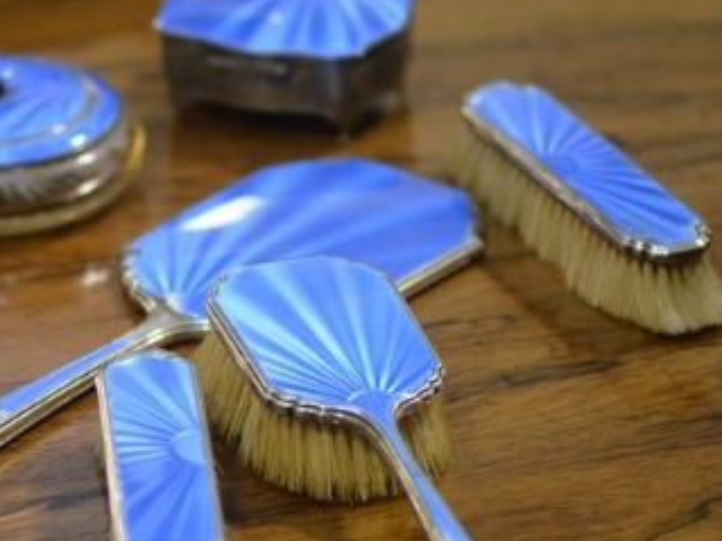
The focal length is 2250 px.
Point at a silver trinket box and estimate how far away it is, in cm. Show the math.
Pixel: (288, 39)
Endpoints: (157, 28), (408, 48)
Apparent size = sqrt((408 - 157)^2 + (48 - 28)^2) = 252 px
Real size ≈ 11.4 cm
Depth = focal length * real size / apparent size = 2250 * 11.4 / 252 = 101.8 cm
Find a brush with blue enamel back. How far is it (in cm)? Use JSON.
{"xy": [340, 399], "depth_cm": 79.1}
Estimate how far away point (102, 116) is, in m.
0.98
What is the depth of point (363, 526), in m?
0.79
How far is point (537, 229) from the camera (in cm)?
92.7
